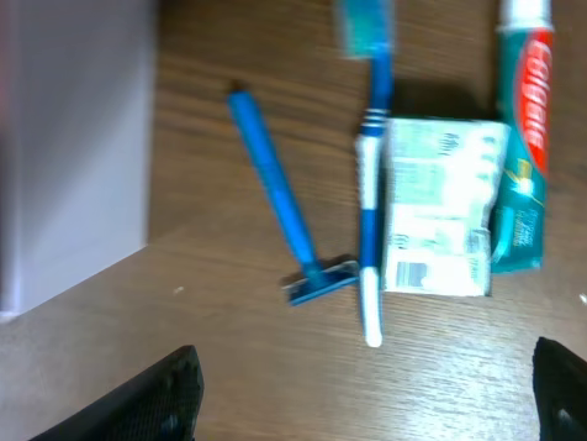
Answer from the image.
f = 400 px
(1) Is the red-and-green toothpaste tube seen at 525,26 within 50 millimeters of the gripper's line of approach? Return a boolean.
Solution: False
